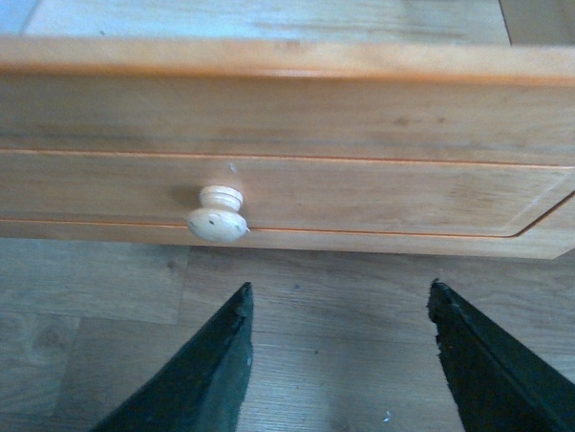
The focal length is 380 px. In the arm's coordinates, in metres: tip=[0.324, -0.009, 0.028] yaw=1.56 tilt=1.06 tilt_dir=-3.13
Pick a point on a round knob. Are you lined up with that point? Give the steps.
Round knob: pixel (218, 213)
Going straight down, the gripper lands at: (323, 398)
Offset right in the image ≈ -0.044 m
Offset up in the image ≈ 0.042 m
Image right, in the arm's axes = (cos(yaw), sin(yaw)) = (cos(1.56), sin(1.56)) = (0.011, 1.000)
Image up, in the arm's axes = (-sin(yaw), cos(yaw)) = (-1.000, 0.011)
Move = offset right · image right + offset up · image up = -0.044 · (0.011, 1.000) + 0.042 · (-1.000, 0.011) = (-0.042, -0.044) m
Target = tip + move = (0.324, -0.009) + (-0.042, -0.044) = (0.282, -0.053) m
Distance to move = √((-0.042)² + (-0.044)²) = 0.061 m
Lined up (within 0.02 m)? 0.061 ≥ 0.02, so no
